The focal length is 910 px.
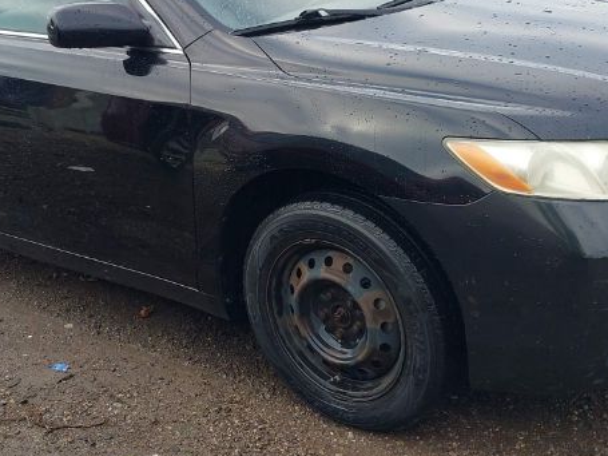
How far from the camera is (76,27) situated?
116 inches

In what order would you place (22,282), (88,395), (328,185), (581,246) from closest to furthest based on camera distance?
(581,246) → (328,185) → (88,395) → (22,282)

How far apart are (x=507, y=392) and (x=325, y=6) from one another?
1.49 metres

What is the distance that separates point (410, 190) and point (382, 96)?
29 centimetres

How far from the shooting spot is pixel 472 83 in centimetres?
253

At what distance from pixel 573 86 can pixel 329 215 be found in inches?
30.4

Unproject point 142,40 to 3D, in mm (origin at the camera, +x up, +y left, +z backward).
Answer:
(622, 538, -3001)

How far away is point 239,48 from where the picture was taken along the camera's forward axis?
288 centimetres

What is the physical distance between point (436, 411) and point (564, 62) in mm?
1173

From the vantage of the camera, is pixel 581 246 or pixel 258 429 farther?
pixel 258 429

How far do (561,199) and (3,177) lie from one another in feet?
7.34

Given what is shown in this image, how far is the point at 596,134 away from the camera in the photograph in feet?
7.77

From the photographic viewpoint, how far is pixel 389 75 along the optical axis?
262cm

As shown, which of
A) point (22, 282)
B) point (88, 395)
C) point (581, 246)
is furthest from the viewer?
point (22, 282)

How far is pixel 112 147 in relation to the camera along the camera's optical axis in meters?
3.14

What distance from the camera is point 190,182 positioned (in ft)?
9.74

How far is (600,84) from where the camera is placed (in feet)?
8.20

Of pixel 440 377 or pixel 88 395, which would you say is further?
pixel 88 395

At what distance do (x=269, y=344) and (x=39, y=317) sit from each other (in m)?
1.35

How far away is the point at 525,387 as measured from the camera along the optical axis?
2.54 m

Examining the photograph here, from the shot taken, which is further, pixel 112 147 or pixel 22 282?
pixel 22 282

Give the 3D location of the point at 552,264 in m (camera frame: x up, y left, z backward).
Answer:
(-0.09, -0.63, -2.34)

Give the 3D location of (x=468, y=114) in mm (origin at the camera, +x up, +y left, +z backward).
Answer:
(306, -442, -2451)
